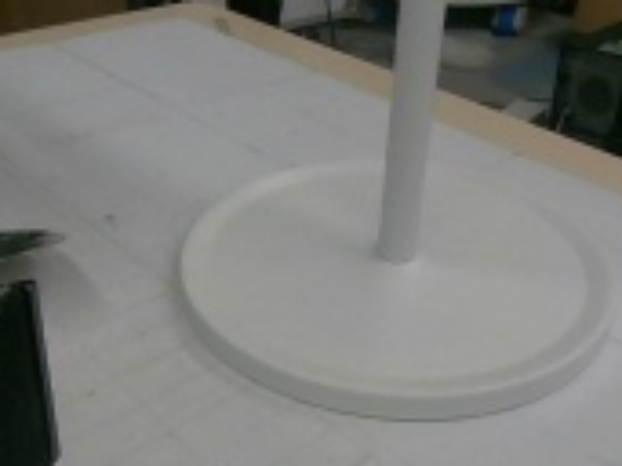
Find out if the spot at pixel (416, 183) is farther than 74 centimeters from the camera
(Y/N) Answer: N
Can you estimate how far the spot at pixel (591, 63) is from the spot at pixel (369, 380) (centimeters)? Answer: I get 156.3 centimeters.
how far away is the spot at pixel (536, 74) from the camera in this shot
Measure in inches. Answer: About 104.7 inches.
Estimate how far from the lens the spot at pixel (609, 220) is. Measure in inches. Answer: Its depth is about 17.4 inches.
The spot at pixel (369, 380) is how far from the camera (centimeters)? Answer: 30.5 centimeters from the camera.
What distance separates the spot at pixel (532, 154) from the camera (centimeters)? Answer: 53.4 centimeters or so.
